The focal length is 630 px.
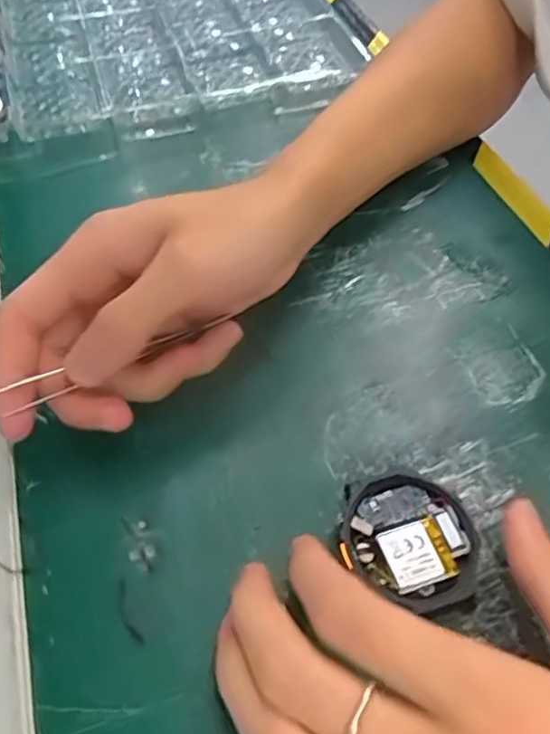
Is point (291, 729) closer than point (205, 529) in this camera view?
Yes

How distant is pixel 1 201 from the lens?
35.8cm

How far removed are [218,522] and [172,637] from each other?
4.3 cm

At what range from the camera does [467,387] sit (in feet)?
0.923

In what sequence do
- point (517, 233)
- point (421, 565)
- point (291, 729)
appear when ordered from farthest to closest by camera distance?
1. point (517, 233)
2. point (421, 565)
3. point (291, 729)

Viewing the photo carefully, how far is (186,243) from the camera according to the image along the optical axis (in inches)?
8.99

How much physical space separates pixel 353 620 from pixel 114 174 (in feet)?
0.982

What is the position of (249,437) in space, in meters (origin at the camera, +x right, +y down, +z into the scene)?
(-0.011, 0.029, 0.265)

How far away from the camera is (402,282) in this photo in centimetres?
32.0

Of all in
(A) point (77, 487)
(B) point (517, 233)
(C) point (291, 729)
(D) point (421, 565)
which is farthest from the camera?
(B) point (517, 233)

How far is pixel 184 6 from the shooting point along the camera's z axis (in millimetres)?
487

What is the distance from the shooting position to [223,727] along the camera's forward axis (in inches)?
8.10

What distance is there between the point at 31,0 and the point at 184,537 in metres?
0.483

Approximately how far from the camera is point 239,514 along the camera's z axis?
0.809ft

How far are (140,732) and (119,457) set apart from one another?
97 mm

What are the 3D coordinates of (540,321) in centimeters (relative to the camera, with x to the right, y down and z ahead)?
(12.9, -2.3, 30.8)

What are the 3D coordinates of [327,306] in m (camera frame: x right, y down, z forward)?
(0.026, -0.031, 0.311)

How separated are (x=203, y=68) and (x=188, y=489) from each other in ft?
1.032

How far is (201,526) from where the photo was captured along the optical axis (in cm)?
24.3

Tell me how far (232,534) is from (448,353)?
12.9 cm

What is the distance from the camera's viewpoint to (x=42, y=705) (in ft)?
0.676

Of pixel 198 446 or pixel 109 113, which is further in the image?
pixel 109 113

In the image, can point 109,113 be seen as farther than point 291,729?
Yes
